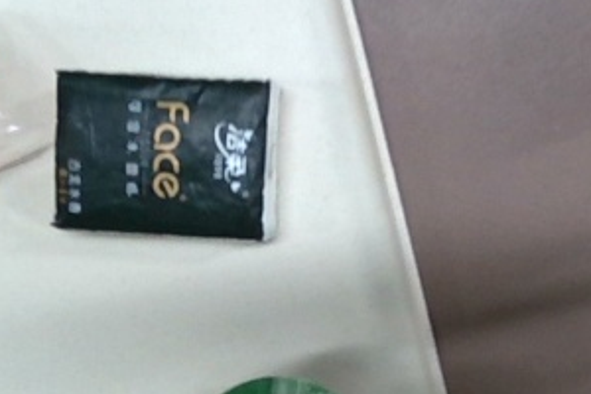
the black packet located at x=156, y=154 breadth - 5.1 centimetres
longest side of the black packet located at x=156, y=154 - 7.2 centimetres
distance camera to the black packet located at x=156, y=154 - 24.8 centimetres
